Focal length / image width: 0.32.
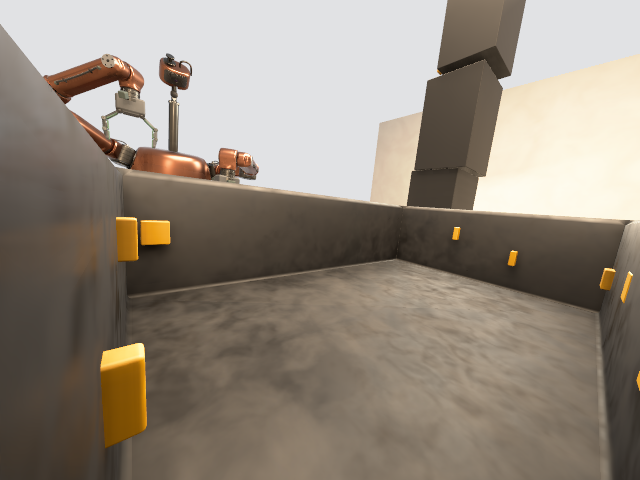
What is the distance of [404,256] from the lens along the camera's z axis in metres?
0.756

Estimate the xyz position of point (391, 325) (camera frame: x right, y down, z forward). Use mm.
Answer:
(102, 122, 320)

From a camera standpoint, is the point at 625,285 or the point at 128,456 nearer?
the point at 128,456

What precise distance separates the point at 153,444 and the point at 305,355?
0.436 feet

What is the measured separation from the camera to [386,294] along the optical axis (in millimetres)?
439

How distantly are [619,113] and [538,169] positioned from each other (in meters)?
0.620

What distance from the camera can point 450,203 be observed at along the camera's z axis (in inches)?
30.90

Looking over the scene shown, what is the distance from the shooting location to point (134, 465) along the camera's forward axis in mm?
131

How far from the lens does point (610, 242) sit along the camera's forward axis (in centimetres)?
42.8

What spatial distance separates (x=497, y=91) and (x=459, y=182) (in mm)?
357

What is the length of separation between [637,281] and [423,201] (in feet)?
2.182

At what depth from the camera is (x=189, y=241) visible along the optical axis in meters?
0.368

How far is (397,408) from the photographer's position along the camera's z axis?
0.607 feet

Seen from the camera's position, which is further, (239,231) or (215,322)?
(239,231)

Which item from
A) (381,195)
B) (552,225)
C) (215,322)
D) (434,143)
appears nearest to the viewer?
(215,322)

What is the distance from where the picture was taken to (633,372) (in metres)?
0.166

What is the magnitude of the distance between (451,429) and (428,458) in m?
0.036

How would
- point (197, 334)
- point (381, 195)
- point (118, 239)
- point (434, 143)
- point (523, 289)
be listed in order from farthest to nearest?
point (381, 195) → point (434, 143) → point (523, 289) → point (197, 334) → point (118, 239)

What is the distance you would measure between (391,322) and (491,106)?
35.35 inches

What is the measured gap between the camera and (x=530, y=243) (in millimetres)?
515

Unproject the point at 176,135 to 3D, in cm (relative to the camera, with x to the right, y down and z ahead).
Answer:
(-89.8, -65.4, 140.5)

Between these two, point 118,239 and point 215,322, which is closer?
point 118,239

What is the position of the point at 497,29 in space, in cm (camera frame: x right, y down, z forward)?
(52.0, -61.6, 65.7)
